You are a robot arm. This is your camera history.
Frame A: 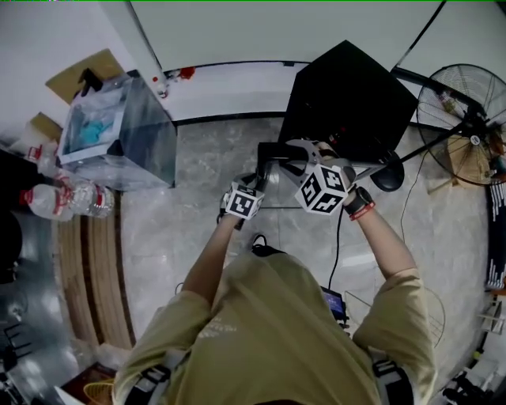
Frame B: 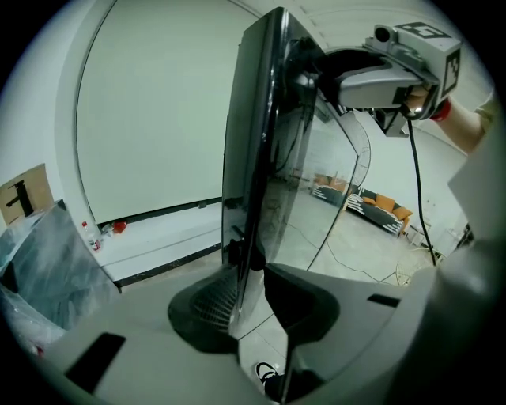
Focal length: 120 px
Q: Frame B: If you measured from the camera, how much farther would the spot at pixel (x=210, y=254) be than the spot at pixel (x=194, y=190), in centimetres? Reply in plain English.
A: Depth difference is 15.2 centimeters.
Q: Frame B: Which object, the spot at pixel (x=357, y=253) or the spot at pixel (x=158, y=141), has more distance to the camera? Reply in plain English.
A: The spot at pixel (x=357, y=253) is farther.
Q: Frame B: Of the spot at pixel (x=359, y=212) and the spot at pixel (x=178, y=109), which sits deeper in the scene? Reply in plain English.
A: That's the spot at pixel (x=359, y=212).
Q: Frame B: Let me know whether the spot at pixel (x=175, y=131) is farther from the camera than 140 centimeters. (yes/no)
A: No
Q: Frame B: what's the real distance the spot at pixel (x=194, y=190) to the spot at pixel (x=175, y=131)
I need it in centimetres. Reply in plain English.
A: About 48.2 centimeters apart.
